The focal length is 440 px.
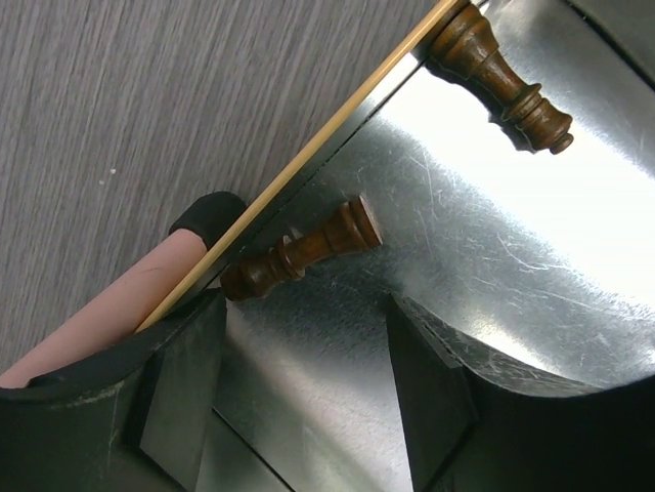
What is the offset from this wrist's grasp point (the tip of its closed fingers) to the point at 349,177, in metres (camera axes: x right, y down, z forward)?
(0.016, -0.042, 0.003)

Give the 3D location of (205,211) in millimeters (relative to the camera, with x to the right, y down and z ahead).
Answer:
(-39, -11, 140)

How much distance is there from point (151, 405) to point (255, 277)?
0.07m

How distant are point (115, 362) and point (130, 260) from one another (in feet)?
0.31

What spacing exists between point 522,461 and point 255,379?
0.407ft

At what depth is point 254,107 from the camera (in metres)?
0.15

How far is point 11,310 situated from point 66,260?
0.04 metres

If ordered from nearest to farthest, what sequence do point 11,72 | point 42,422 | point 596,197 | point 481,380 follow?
1. point 42,422
2. point 481,380
3. point 596,197
4. point 11,72

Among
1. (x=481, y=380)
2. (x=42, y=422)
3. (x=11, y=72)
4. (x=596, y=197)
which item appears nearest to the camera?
(x=42, y=422)

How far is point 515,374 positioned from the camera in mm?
80

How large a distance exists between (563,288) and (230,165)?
12.1 centimetres

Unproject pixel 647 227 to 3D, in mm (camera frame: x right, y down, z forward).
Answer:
(101, -6, 142)

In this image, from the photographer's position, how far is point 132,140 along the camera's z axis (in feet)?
0.53

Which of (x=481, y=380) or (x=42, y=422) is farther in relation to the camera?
(x=481, y=380)

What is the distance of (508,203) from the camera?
0.15 meters

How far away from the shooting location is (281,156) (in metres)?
0.15

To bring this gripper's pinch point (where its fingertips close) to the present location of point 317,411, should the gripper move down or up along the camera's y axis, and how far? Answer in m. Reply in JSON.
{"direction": "down", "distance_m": 0.043}

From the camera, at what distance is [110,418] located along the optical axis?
63 mm

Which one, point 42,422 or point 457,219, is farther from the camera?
point 457,219

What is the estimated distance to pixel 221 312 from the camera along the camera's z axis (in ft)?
0.45

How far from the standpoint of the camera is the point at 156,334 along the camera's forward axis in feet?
0.33

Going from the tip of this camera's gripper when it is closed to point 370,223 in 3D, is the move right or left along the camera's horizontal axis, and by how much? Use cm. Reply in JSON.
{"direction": "right", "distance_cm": 2.2}

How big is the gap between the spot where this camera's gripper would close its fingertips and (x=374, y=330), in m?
0.03

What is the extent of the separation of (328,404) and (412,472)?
5.9cm

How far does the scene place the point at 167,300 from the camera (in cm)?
11.1

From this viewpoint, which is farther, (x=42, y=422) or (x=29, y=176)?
(x=29, y=176)

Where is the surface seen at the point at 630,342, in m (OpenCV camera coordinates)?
(0.100, 0.032, 0.148)
